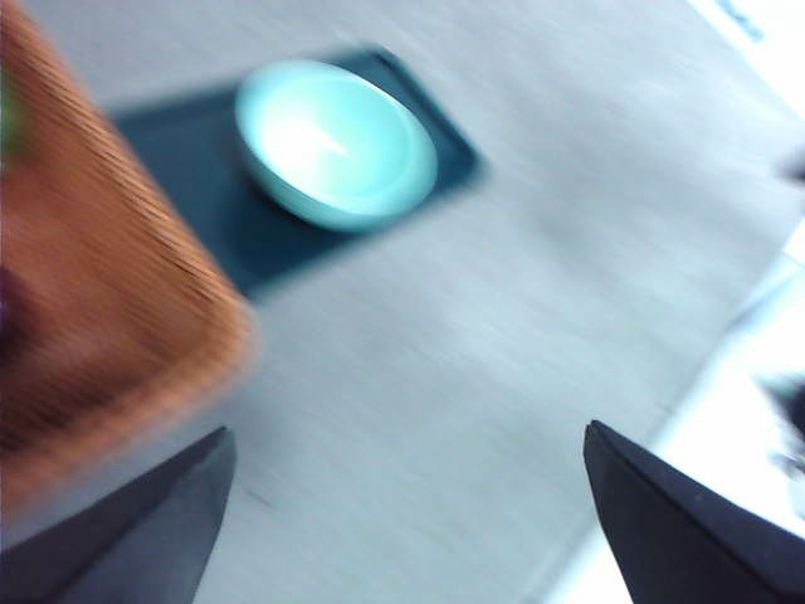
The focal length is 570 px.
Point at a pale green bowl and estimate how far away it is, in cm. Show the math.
Location: (336, 150)
Edge pixels: (240, 87), (417, 205)
Size in pixels = √((417 − 240)² + (205 − 87)²) = 213 px
Actual size ≈ 16.3 cm
Distance from the camera = focal length × actual size ÷ size in pixels = 570 × 16.3 ÷ 213 = 43.6 cm
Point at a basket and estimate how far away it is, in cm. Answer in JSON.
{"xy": [127, 324], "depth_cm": 31.8}
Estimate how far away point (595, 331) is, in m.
0.47
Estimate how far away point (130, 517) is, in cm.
8.6
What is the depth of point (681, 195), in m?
0.60
